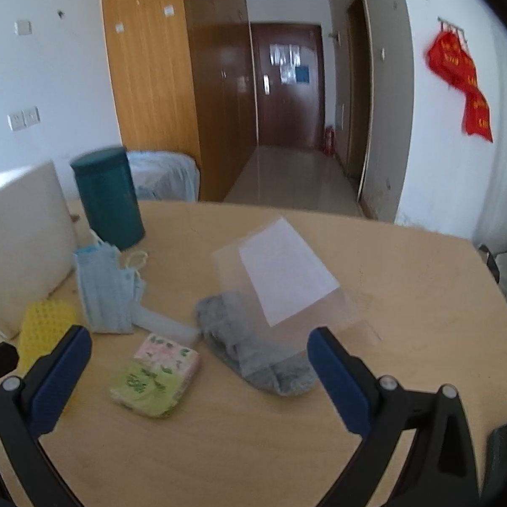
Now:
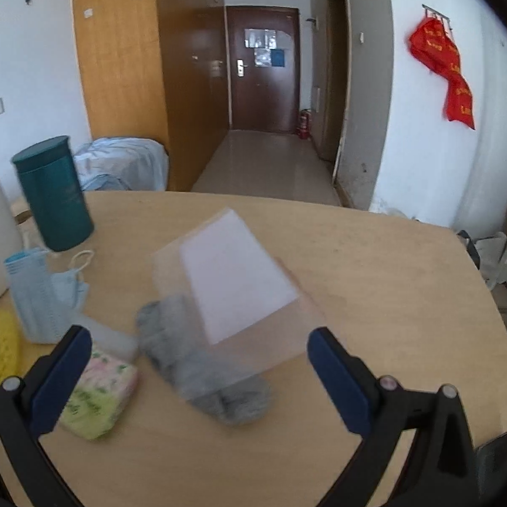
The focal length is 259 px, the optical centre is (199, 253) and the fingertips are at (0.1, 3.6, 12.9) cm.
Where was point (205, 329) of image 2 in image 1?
[264, 314]
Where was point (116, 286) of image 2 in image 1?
[172, 284]
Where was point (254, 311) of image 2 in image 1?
[303, 299]
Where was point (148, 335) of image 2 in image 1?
[211, 322]
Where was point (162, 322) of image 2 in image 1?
[225, 310]
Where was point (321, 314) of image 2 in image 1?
[356, 308]
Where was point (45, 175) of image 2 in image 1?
[103, 180]
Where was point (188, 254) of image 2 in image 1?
[246, 253]
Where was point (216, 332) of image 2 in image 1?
[272, 317]
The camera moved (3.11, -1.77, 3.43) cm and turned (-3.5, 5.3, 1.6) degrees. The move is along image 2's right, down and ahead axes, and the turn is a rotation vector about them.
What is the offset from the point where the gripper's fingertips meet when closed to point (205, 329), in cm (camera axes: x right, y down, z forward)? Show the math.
Same point in image 1: (264, 314)
Lens distortion: too large to triangulate
Estimated depth ≈ 19.2 cm
Right of the camera ≈ 0.5 cm
Down from the camera ≈ 5.8 cm
From the fingertips = (right, down, depth) − fingertips = (0.5, 5.8, 19.2) − (0.1, 3.6, 12.9) = (0.4, 2.2, 6.3) cm
If I closed now, would that point be between the fingertips? no
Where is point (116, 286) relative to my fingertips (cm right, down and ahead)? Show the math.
Same point in image 1: (172, 284)
Lens distortion: too large to triangulate
Estimated depth ≈ 27.1 cm
Right of the camera ≈ -9.0 cm
Down from the camera ≈ 3.6 cm
From the fingertips = (right, down, depth) − fingertips = (-9.0, 3.6, 27.1) − (0.1, 3.6, 12.9) = (-9.1, 0.0, 14.2) cm
If I closed now, would that point be between the fingertips? no
